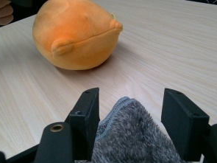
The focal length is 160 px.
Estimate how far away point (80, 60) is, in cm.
22.6
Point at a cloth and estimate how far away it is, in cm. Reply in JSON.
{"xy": [132, 144], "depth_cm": 13.1}
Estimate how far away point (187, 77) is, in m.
0.231
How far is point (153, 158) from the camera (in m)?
0.132
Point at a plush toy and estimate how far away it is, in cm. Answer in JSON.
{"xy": [73, 34], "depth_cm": 20.7}
